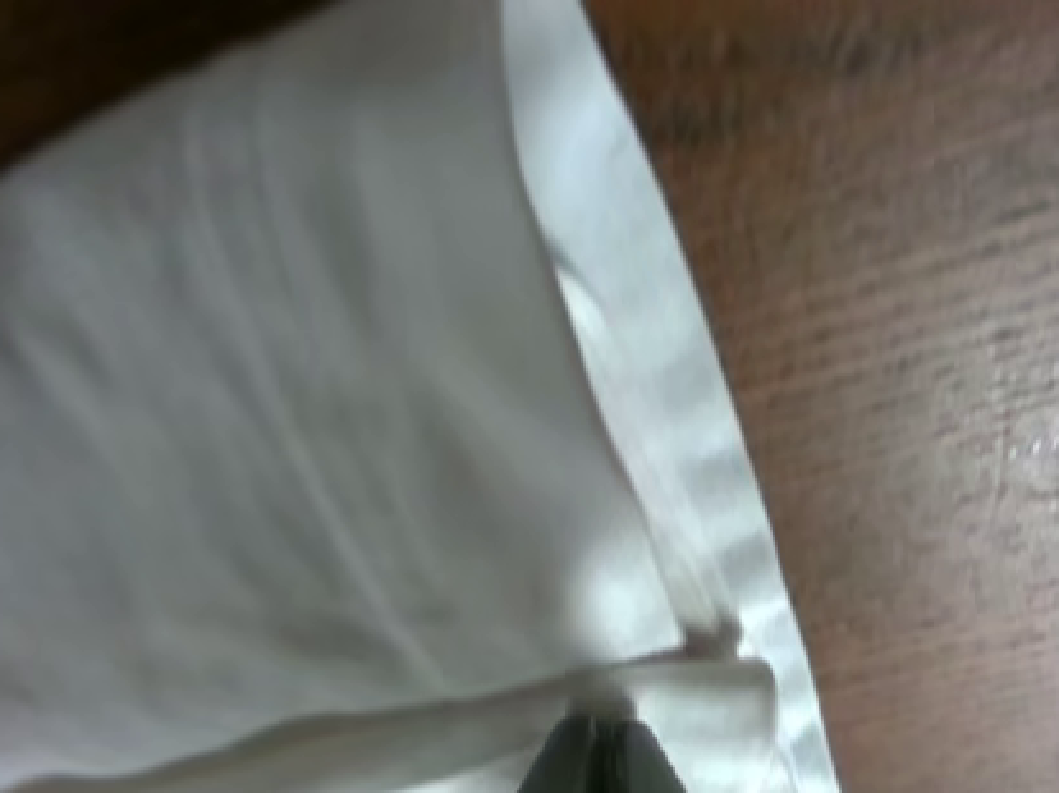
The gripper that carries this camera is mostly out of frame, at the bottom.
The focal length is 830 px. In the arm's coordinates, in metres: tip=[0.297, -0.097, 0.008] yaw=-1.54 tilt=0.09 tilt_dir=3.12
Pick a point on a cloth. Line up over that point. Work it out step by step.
Cloth: pixel (274, 497)
Where the gripper would land: (598, 672)
Gap right in the image ≈ -0.036 m
Gap up in the image ≈ 0.027 m
Image right, in the arm's axes = (cos(yaw), sin(yaw)) = (cos(-1.54), sin(-1.54)) = (0.031, -1.000)
Image up, in the arm's axes = (-sin(yaw), cos(yaw)) = (1.000, 0.031)
Move = gap right × image right + gap up × image up = -0.036 × (0.031, -1.000) + 0.027 × (1.000, 0.031) = (0.026, 0.037) m
New position = tip + move = (0.297, -0.097) + (0.026, 0.037) = (0.323, -0.060) m
Length of the move = √(0.026² + 0.037²) = 0.045 m
Lined up before the move (within 0.02 m)? 0.045 ≥ 0.02, so no
